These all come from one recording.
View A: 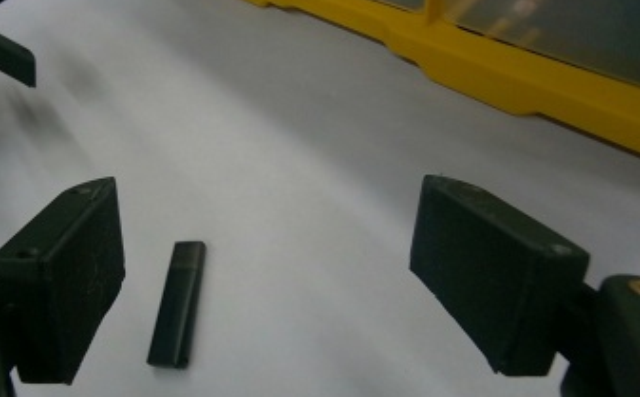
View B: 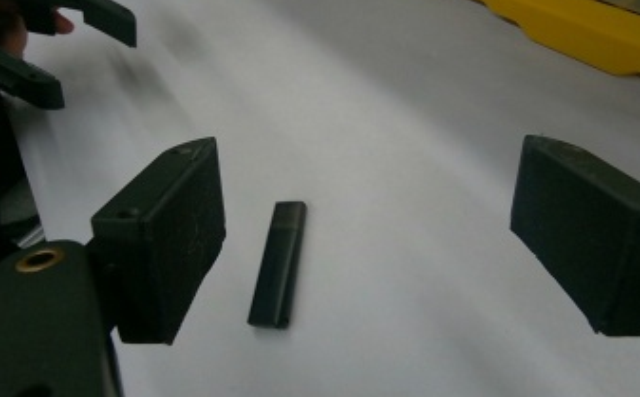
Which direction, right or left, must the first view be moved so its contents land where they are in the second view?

right

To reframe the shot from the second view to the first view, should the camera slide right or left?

right

